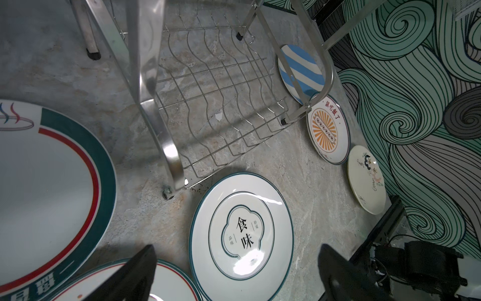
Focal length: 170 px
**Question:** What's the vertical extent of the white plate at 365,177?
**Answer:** About 1.6 centimeters.

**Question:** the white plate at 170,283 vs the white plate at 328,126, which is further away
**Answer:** The white plate at 328,126.

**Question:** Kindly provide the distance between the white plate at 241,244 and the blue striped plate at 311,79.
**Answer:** About 49.1 centimeters.

